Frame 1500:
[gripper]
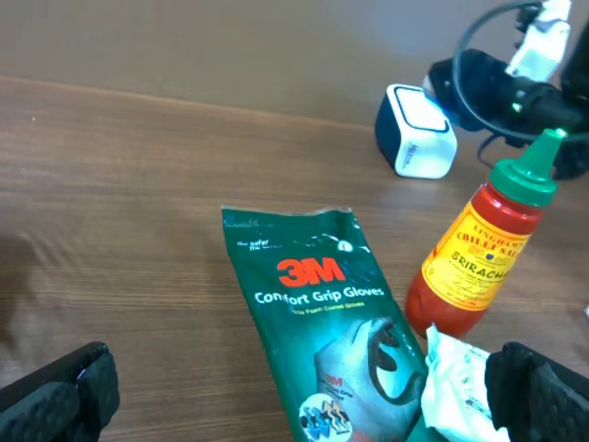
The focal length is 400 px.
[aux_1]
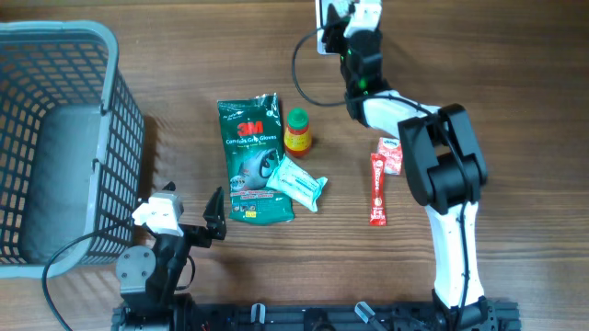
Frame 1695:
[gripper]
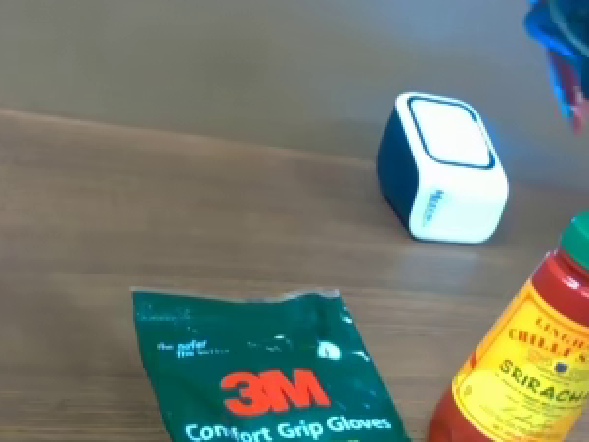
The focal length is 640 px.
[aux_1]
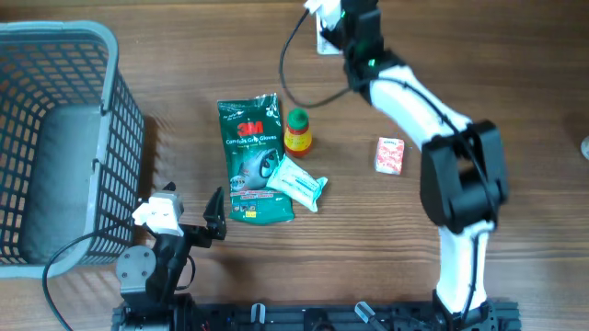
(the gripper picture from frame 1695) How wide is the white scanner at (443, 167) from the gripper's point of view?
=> 5 in
